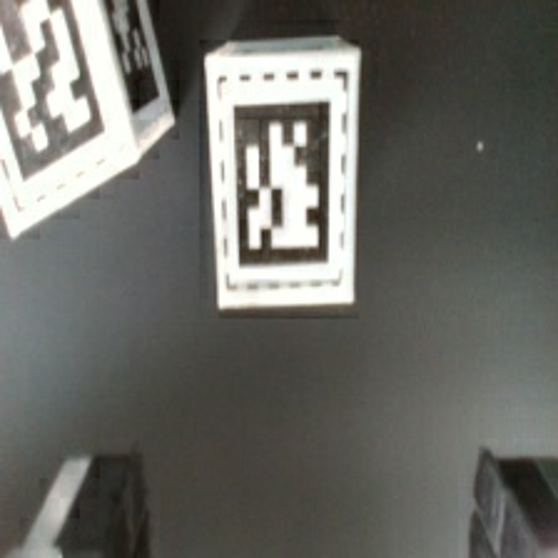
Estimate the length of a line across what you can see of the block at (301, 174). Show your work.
Real size ≈ 3.0 cm
Opposite edges: (212, 174), (354, 174)
Apparent size = 354 − 212 = 142 px
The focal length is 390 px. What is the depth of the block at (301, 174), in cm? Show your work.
Distance = focal length × real size ÷ apparent size = 390 × 3.0 ÷ 142 = 8.2 cm
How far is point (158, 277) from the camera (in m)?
0.120
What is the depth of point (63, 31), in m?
0.078
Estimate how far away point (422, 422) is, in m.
0.130
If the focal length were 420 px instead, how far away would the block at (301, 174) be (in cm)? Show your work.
Distance = focal length × real size ÷ apparent size = 420 × 3.0 ÷ 142 = 8.9 cm
